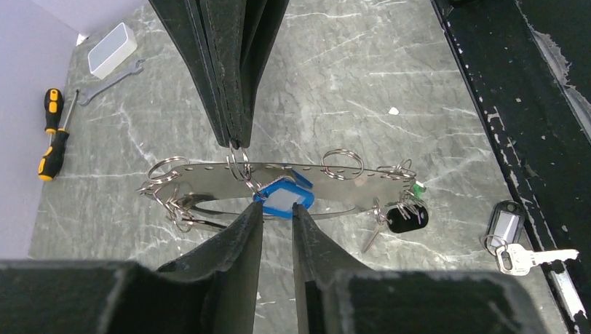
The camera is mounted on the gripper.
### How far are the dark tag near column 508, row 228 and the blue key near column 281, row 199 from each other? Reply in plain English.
The straight-line distance between the dark tag near column 508, row 228 and the blue key near column 281, row 199 is 20.9 centimetres.

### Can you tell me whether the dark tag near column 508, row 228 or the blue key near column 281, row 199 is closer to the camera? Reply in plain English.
Out of the dark tag near column 508, row 228 and the blue key near column 281, row 199, closest to the camera is the blue key.

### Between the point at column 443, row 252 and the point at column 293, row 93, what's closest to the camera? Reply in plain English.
Between the point at column 443, row 252 and the point at column 293, row 93, the one that comes first in depth is the point at column 443, row 252.

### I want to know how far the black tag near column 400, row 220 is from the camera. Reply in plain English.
The z-distance from the camera to the black tag near column 400, row 220 is 29.5 centimetres.

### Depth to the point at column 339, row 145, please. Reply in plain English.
Along the camera's viewing axis, the point at column 339, row 145 is 35.2 centimetres out.

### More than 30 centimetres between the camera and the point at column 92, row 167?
Yes.

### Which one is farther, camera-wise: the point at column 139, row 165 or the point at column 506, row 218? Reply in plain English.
Of the point at column 139, row 165 and the point at column 506, row 218, the camera is farther from the point at column 139, row 165.

